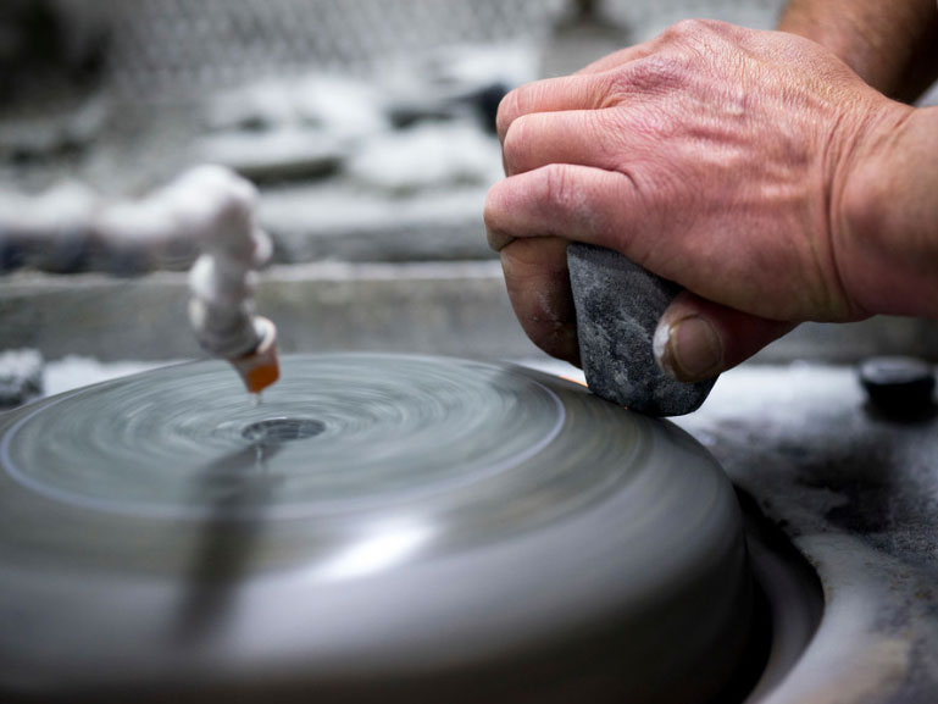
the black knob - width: 27 millimeters
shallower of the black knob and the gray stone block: the gray stone block
